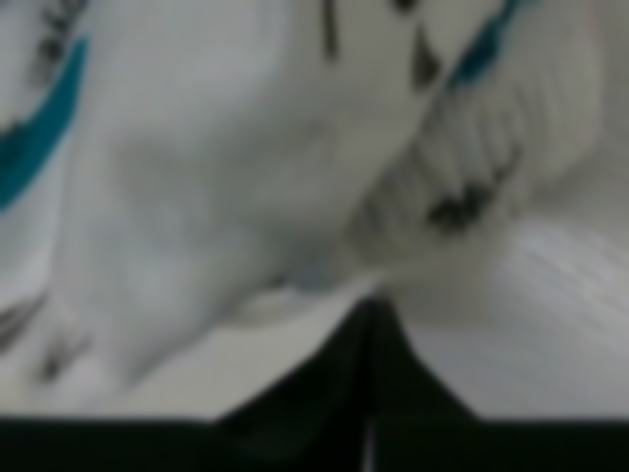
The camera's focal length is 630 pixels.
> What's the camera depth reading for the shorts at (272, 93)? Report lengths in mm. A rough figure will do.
90
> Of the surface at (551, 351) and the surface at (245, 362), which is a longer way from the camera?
surface at (245, 362)
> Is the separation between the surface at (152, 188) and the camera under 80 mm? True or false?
False.
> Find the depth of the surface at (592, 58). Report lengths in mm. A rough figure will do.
109
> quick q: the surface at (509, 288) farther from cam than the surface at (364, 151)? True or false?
True.
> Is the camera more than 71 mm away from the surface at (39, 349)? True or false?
True.
